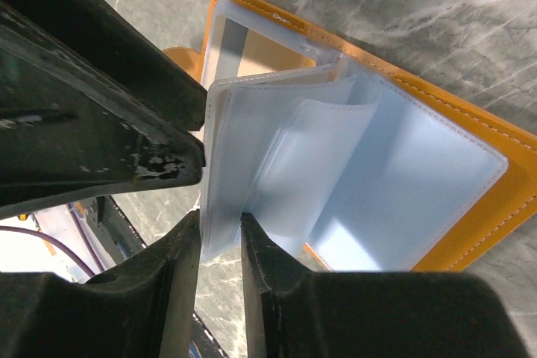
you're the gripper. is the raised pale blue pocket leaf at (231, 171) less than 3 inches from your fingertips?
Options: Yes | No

Yes

